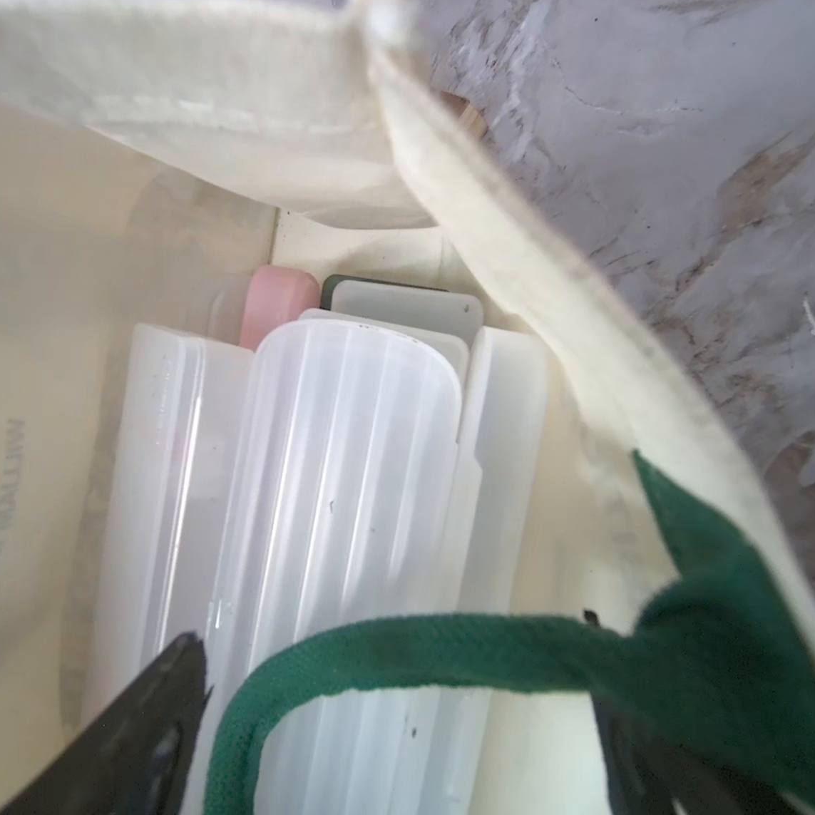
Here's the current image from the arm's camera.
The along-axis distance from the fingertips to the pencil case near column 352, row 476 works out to 5 centimetres.
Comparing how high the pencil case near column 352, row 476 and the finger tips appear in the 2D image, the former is higher.
